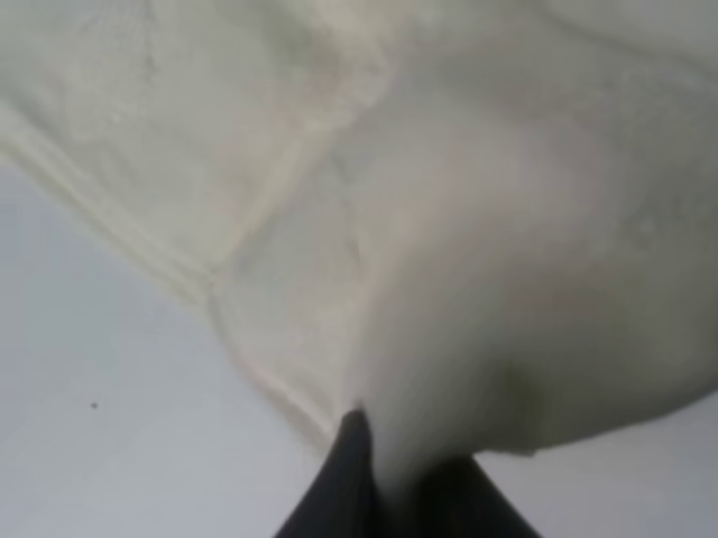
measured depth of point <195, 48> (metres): 0.173
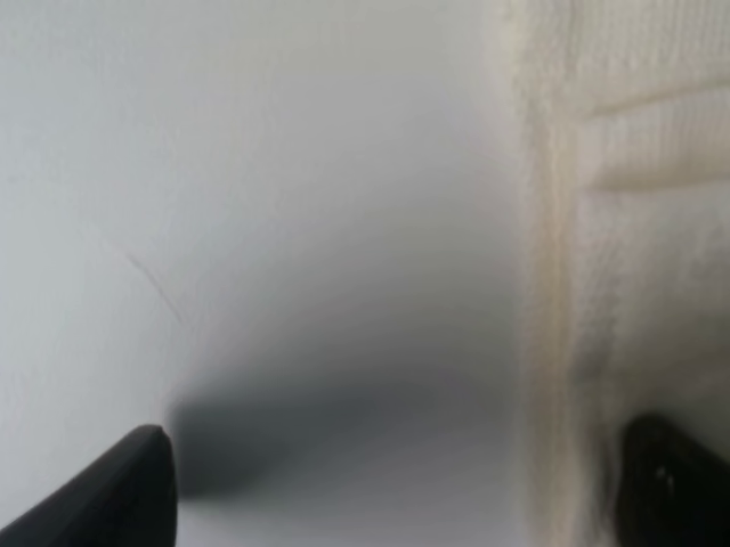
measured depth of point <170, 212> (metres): 0.105
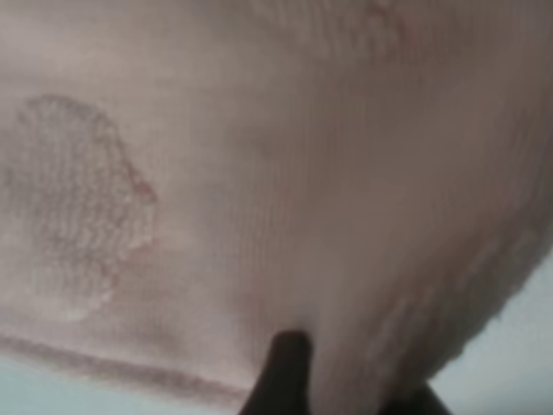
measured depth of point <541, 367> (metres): 0.151
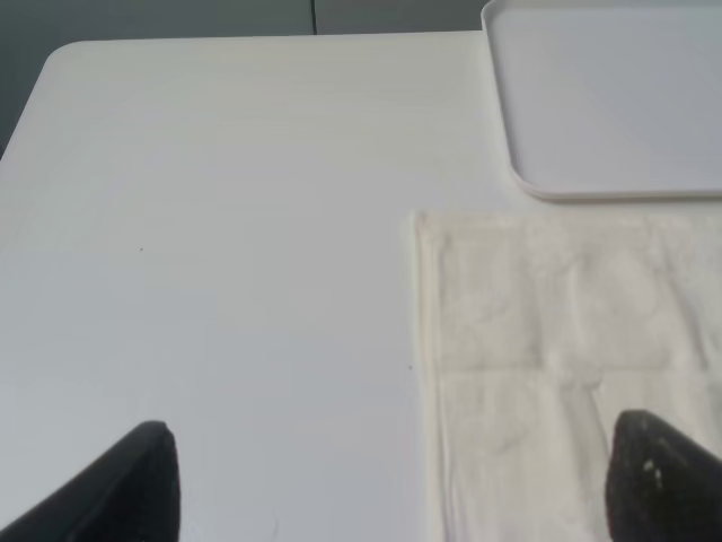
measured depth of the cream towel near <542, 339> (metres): 0.441
